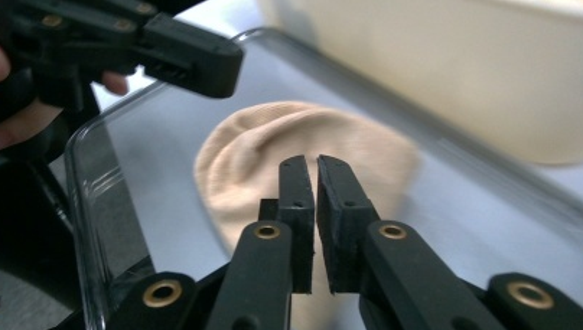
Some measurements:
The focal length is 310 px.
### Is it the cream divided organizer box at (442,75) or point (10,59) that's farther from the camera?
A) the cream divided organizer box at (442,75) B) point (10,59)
A)

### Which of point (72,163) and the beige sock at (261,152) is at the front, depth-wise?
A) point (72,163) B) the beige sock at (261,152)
B)

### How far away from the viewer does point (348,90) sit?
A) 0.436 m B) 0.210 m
B)

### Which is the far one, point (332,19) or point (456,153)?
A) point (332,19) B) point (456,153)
A)

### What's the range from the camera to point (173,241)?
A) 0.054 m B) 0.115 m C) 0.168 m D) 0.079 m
C)

